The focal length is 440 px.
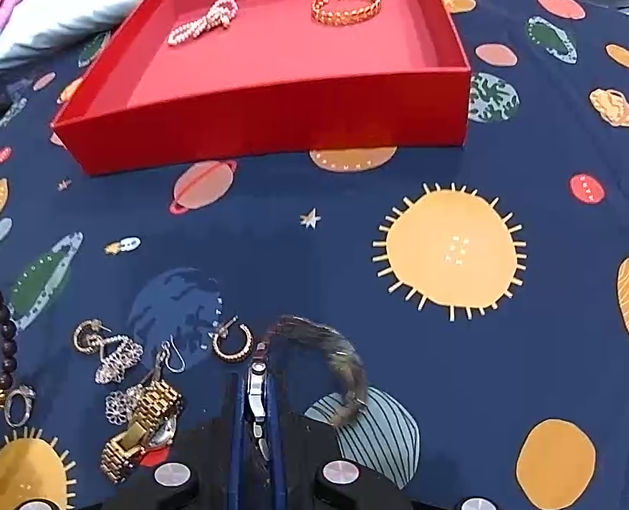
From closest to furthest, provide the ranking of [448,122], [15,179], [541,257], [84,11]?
[541,257] → [448,122] → [15,179] → [84,11]

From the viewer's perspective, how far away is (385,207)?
0.704ft

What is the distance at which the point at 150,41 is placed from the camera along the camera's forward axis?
0.342m

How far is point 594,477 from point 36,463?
24.8 cm

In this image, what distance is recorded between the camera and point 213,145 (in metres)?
0.243

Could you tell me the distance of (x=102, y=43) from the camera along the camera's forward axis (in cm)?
41.1

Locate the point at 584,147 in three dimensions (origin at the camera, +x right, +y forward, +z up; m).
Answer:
(0.159, 0.218, 0.063)

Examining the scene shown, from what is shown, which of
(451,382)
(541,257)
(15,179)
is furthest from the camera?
(15,179)

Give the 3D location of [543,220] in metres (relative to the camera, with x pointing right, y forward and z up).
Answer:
(0.113, 0.197, 0.018)

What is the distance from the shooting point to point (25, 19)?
434 mm

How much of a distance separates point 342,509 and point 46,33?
0.547 metres

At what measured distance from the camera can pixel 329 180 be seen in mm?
230

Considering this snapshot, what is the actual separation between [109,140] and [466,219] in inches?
8.03

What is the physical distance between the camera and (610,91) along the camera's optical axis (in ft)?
0.801

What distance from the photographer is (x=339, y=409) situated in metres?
0.166

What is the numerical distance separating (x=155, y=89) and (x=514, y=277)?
11.22 inches

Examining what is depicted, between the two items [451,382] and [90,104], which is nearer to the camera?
[451,382]

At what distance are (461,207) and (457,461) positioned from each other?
11.7 cm

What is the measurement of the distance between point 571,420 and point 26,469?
24.6 cm

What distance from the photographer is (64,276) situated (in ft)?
0.743

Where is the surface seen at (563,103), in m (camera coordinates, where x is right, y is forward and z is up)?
(0.161, 0.240, 0.097)
